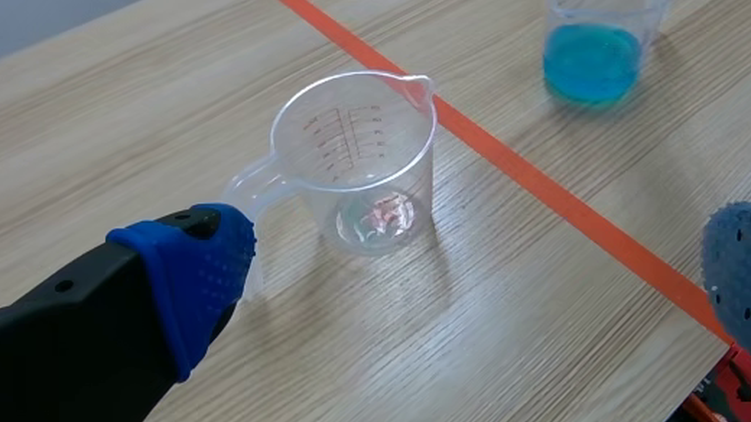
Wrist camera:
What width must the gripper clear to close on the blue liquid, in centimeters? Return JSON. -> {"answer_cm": 6.9}
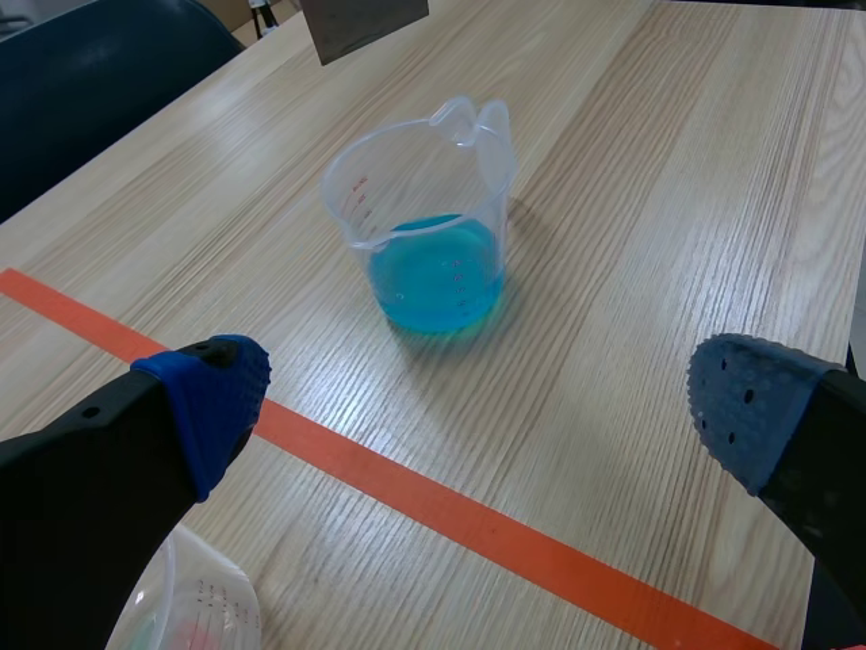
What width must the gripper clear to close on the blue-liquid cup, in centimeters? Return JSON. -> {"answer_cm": 7.6}
